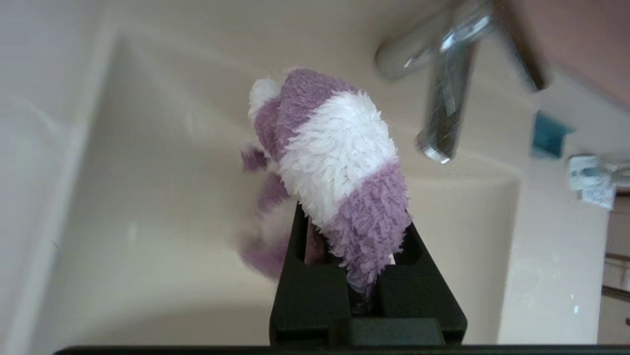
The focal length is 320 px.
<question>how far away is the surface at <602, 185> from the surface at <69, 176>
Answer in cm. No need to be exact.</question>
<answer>About 98 centimetres.</answer>
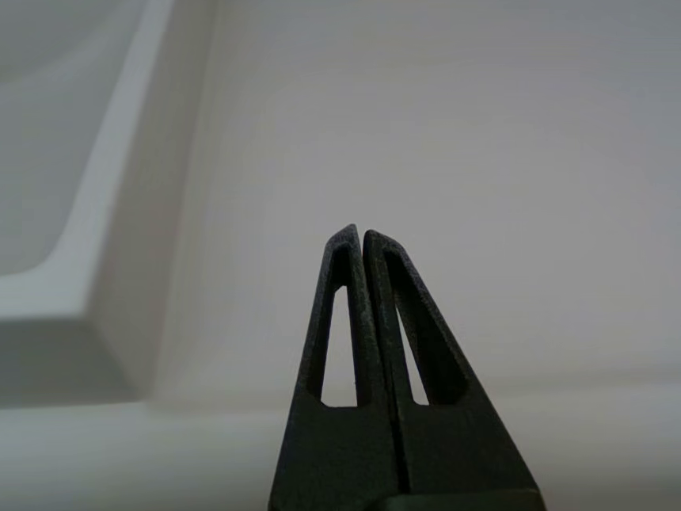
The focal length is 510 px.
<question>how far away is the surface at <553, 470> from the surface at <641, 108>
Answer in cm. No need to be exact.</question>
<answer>About 24 centimetres.</answer>
